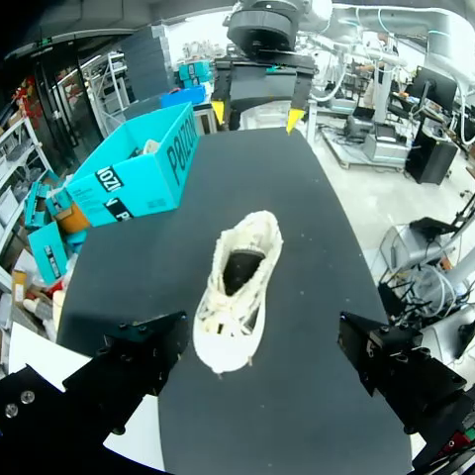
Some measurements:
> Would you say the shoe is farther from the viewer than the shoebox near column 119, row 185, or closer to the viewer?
Closer.
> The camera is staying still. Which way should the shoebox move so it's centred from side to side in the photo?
Right.
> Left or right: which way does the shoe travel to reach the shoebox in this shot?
Left.
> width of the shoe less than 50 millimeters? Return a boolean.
False
